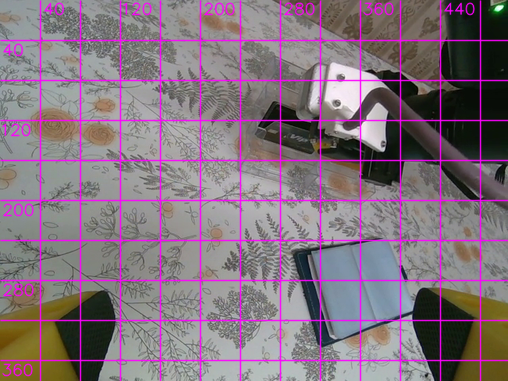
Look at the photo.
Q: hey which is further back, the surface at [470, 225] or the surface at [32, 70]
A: surface at [470, 225]
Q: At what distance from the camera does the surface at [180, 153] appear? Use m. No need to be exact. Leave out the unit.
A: 0.35
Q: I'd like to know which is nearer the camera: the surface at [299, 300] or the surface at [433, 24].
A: surface at [299, 300]
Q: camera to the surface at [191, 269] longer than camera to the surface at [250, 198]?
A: Nope
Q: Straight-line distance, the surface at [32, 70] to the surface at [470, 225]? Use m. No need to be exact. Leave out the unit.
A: 0.70
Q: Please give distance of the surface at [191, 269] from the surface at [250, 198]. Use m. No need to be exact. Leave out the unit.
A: 0.11
